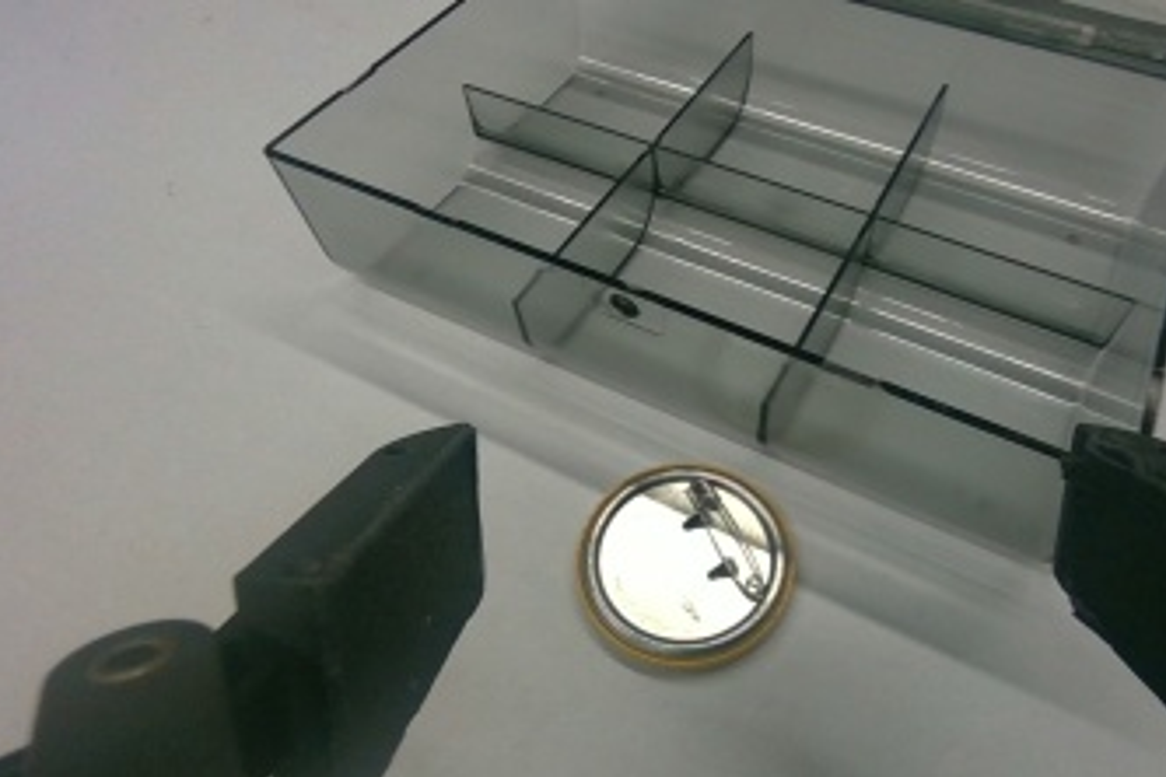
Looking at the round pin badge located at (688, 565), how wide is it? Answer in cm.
4.3 centimeters

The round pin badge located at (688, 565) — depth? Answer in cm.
15.4 centimeters

